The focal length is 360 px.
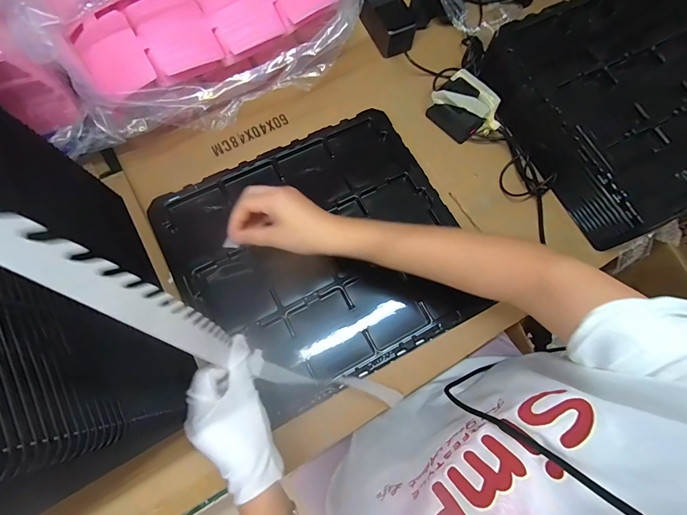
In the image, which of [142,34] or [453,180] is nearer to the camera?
[142,34]

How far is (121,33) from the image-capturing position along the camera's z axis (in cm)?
40.3

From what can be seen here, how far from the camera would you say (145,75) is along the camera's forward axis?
0.404 metres

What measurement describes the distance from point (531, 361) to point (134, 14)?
0.617 metres

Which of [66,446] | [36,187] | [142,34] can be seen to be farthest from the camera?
[142,34]

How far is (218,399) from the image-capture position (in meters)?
0.355

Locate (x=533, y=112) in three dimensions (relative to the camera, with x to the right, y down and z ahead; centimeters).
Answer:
(26.3, -20.1, 49.4)

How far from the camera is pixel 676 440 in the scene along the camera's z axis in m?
0.206

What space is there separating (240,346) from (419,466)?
8.56 inches

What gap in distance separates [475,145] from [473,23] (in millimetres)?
229

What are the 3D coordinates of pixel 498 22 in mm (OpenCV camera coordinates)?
(245, -374, 567)

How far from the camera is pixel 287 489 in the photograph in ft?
1.796

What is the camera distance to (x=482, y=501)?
0.256 metres

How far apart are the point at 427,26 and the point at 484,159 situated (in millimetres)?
266

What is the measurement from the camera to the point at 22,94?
0.385 meters

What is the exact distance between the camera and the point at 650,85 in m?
0.510

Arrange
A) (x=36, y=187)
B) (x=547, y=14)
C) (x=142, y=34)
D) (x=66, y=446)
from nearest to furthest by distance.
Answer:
1. (x=66, y=446)
2. (x=36, y=187)
3. (x=142, y=34)
4. (x=547, y=14)

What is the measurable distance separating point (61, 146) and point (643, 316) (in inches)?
25.46

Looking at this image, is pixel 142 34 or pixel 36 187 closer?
pixel 36 187

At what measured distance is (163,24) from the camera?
41.3 centimetres

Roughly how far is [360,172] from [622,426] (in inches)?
16.13

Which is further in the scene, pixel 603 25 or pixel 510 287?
pixel 603 25

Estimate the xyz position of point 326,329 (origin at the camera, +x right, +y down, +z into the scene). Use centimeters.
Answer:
(-2.2, 9.3, 45.9)
